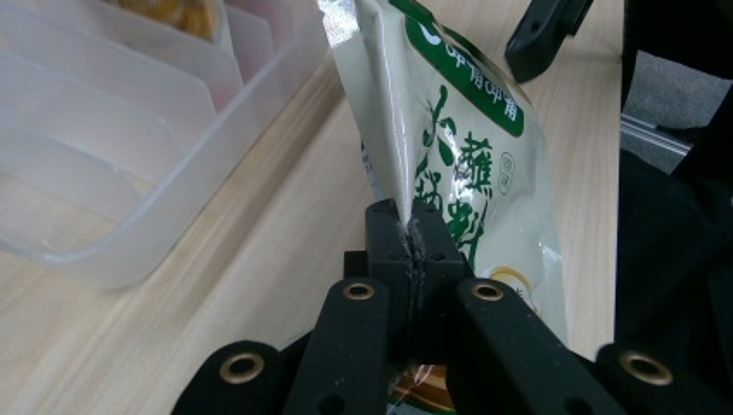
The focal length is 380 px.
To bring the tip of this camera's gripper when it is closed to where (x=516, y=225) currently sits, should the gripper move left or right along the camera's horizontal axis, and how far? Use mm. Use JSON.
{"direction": "right", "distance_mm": 45}

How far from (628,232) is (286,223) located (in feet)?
0.86

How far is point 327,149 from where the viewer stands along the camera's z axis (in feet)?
0.76

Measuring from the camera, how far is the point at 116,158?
0.20 metres

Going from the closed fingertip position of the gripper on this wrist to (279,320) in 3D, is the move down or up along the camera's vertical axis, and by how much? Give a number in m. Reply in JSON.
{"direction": "down", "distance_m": 0.045}

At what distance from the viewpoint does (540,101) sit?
0.28 m

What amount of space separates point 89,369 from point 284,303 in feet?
0.27

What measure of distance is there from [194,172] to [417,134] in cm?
11.3

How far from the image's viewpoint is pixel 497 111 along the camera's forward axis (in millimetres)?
130

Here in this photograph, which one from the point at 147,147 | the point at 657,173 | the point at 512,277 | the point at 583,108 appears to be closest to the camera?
the point at 512,277

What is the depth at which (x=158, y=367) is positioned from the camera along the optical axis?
159 mm

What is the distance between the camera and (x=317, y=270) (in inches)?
7.48

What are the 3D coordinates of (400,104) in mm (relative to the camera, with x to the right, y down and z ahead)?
(8, -26, 94)

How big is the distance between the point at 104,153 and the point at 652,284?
0.36 metres

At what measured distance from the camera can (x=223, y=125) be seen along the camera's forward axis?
0.17m

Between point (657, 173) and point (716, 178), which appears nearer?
point (657, 173)

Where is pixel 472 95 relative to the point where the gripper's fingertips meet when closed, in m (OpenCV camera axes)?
(0.025, -0.044, 0.007)

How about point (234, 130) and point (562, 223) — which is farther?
point (562, 223)

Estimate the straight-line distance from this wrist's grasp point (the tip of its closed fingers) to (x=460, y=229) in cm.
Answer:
1.9

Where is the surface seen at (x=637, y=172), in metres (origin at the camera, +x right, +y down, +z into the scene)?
(0.231, -0.031, 0.318)

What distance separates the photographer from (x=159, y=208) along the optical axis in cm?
15.3

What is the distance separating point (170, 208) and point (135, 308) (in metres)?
0.05

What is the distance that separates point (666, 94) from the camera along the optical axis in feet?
4.33

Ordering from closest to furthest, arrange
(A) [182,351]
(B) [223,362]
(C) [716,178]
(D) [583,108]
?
(B) [223,362] < (A) [182,351] < (D) [583,108] < (C) [716,178]

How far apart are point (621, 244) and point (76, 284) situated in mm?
349

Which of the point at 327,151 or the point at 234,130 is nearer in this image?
the point at 234,130

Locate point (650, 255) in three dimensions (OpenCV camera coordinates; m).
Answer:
(0.214, 0.035, 0.280)
